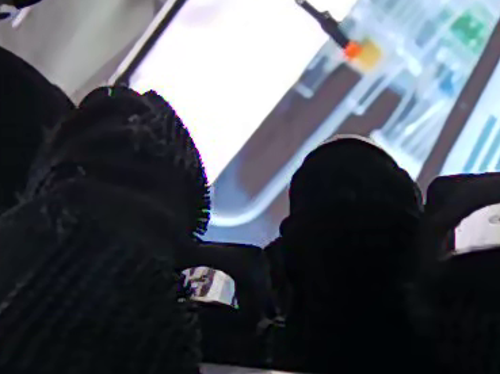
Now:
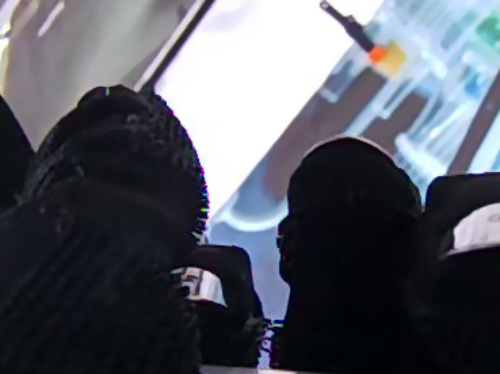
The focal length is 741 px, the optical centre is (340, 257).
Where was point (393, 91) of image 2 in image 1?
[368, 87]
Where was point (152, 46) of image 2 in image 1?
[127, 39]
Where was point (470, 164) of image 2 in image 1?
[445, 162]
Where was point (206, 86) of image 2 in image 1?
[183, 79]
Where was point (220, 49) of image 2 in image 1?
[195, 43]
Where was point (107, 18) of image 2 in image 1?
[82, 10]
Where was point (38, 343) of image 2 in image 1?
on the gripper
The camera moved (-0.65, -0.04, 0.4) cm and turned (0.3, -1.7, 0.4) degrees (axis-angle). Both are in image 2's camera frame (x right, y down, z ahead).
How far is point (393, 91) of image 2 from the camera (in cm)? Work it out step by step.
Same point in image 1: (368, 87)
Lens distortion: small
With the camera's turn undone = (368, 87) rotated by (-0.3, 1.7, -0.4) degrees = (389, 91)
Shift in x = 389 - 393 = -4 px, too small to triangulate
Depth ~ 102.0 cm
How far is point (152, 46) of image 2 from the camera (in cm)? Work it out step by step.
Same point in image 1: (127, 39)
Lens distortion: small
With the camera's turn undone = (127, 39) rotated by (-0.3, 1.7, -0.4) degrees = (149, 46)
Shift in x = 149 - 152 = -3 px, too small to triangulate
Depth ~ 152.0 cm
